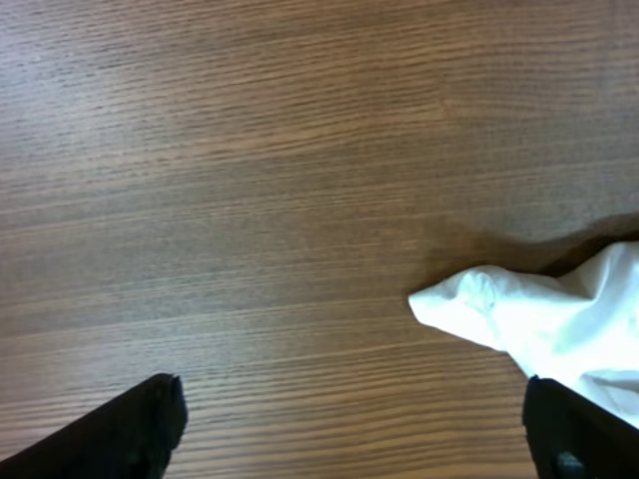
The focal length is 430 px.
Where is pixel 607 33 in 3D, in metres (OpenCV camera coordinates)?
(0.129, -0.093, 0.182)

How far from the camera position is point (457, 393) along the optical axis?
0.854 ft

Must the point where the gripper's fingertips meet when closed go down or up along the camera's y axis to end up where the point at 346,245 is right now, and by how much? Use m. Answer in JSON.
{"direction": "up", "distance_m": 0.031}

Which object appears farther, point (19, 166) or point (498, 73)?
point (19, 166)

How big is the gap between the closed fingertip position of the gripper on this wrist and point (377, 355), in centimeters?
16.6

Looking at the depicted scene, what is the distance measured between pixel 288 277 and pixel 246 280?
0.023m

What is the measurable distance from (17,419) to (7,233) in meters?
0.132

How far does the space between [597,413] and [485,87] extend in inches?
6.46

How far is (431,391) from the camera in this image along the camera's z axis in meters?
0.261

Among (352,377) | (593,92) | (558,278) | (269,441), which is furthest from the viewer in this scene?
(269,441)

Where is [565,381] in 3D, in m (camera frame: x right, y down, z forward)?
(0.137, 0.079, 0.230)

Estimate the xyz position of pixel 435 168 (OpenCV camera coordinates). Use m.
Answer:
(0.058, -0.035, 0.211)

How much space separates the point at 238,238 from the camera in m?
0.233

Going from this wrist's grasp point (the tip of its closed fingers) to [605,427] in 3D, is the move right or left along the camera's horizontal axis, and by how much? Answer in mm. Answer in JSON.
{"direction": "right", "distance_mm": 38}

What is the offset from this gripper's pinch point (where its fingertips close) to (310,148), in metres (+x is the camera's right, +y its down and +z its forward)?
(-0.011, -0.079, 0.118)

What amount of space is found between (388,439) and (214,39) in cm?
25.2

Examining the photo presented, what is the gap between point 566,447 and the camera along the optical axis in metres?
0.074

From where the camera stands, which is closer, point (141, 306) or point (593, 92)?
point (593, 92)

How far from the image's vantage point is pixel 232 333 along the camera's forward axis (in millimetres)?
256

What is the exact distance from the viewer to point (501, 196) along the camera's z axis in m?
0.213

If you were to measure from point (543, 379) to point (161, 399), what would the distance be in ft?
0.253

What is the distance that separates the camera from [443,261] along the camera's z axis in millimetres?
229

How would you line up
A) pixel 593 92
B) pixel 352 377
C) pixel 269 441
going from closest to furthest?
pixel 593 92 → pixel 352 377 → pixel 269 441

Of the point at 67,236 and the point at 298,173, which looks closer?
the point at 298,173

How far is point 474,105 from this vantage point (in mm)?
199

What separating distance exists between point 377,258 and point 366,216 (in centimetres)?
2.5

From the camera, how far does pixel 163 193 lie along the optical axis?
0.745ft
